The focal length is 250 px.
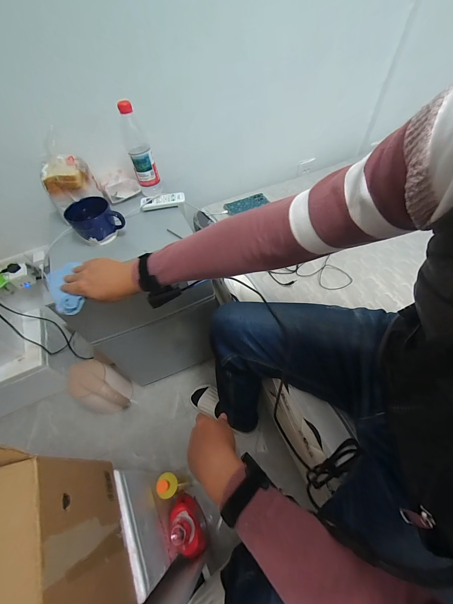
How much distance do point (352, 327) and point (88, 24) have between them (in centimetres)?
72.3

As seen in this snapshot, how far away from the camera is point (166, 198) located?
2.326 ft

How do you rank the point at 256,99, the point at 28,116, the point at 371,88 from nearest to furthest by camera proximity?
1. the point at 28,116
2. the point at 256,99
3. the point at 371,88

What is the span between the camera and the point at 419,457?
209mm

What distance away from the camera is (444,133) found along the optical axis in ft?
0.619

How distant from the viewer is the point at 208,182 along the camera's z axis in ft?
3.546

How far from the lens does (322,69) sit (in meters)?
0.788

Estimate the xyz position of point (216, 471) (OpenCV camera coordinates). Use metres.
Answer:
(-0.014, 0.240, 0.348)

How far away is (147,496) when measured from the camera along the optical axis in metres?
0.665

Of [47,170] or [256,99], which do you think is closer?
[47,170]

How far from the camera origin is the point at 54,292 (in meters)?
0.545

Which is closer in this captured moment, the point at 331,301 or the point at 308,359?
the point at 308,359

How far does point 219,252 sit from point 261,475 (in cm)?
34.1

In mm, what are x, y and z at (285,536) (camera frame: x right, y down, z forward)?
(69, 274, 287)

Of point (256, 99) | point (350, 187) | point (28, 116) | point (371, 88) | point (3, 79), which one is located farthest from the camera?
point (371, 88)

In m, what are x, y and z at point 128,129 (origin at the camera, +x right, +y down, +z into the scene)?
(-0.264, -0.464, 0.660)

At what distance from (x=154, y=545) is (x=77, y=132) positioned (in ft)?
3.380

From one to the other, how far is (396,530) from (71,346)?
1246mm

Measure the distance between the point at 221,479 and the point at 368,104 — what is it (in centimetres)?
141.6

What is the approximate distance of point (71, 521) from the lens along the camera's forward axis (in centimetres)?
36.3

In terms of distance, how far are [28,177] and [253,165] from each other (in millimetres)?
816

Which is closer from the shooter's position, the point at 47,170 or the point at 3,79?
the point at 3,79

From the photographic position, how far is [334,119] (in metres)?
1.004
